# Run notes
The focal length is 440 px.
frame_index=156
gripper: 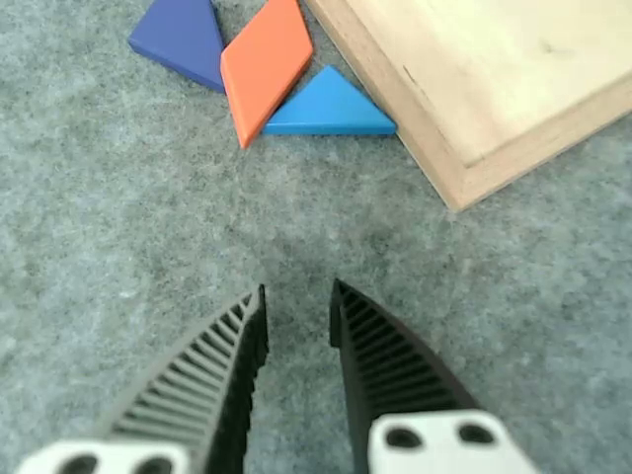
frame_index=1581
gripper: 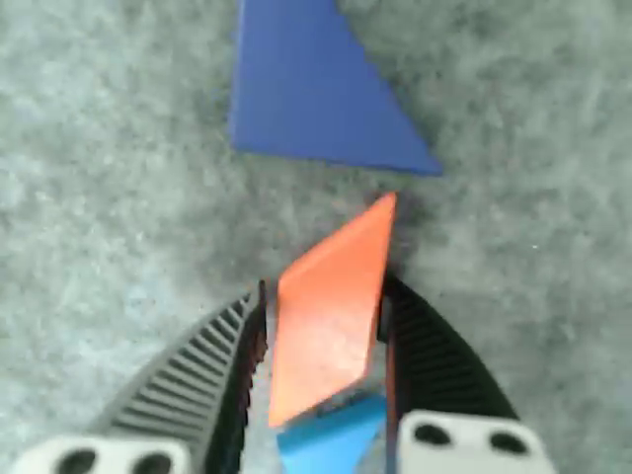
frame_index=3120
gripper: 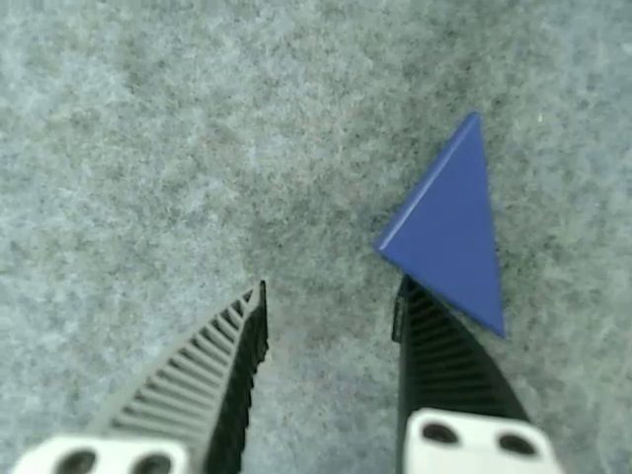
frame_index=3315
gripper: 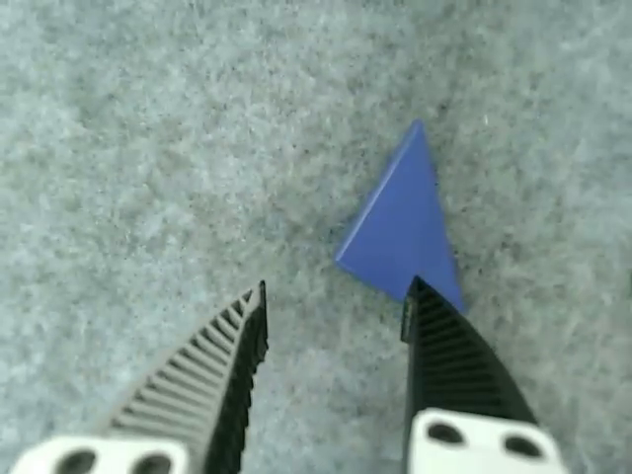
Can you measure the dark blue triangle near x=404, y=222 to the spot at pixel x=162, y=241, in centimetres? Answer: approx. 7.3 cm
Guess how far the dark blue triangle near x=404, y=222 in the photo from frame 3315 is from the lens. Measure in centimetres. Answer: approx. 13.2 cm
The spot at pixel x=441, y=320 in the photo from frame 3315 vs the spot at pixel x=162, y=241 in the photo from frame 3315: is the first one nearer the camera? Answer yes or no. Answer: yes
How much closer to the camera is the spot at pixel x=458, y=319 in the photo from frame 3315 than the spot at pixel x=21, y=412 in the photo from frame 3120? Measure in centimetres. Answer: 2.6 cm
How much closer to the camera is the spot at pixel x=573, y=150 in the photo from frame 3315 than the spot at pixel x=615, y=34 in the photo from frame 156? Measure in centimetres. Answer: 2.2 cm
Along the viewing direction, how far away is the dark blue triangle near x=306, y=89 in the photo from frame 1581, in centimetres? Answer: approx. 9.1 cm
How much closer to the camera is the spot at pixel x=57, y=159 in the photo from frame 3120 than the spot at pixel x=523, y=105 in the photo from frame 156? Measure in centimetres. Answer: 3.4 cm
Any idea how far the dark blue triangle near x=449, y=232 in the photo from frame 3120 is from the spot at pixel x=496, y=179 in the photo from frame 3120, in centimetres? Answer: approx. 2.5 cm
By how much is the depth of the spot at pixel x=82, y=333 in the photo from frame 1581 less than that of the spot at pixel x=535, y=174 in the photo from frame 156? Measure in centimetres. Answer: 3.4 cm
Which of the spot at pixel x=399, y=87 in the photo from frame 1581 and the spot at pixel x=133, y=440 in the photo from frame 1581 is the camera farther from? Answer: the spot at pixel x=399, y=87 in the photo from frame 1581
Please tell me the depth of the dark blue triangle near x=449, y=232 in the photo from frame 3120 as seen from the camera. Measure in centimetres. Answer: approx. 13.0 cm
